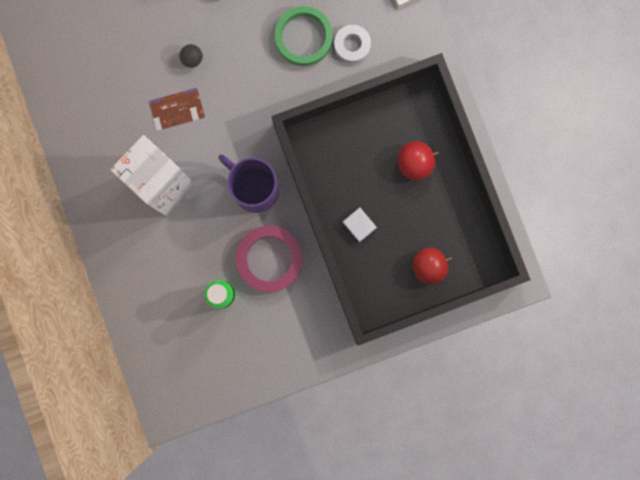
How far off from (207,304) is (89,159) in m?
0.319

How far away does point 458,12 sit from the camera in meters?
2.484

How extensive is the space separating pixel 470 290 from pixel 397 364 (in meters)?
0.768

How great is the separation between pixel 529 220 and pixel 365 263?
879 millimetres

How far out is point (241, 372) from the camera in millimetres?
1683

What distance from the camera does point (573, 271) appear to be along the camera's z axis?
244.4 centimetres

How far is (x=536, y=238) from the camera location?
2.448m

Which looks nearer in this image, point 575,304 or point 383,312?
point 383,312

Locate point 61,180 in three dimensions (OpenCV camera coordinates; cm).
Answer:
(-44.0, -10.1, 170.2)

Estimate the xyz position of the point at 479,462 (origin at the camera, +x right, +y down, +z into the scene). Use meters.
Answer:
(0.385, 0.537, 2.412)

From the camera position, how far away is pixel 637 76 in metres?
2.477

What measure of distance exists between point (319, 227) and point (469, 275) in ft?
0.902

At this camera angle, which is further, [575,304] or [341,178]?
[575,304]

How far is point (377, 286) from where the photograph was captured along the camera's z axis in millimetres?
1691

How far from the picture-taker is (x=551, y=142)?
8.085 feet

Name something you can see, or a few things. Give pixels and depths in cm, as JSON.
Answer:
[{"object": "ball", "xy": [191, 56], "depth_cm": 167.8}, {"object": "box", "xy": [153, 176], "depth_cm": 149.5}]

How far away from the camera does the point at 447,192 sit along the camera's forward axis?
5.585 feet
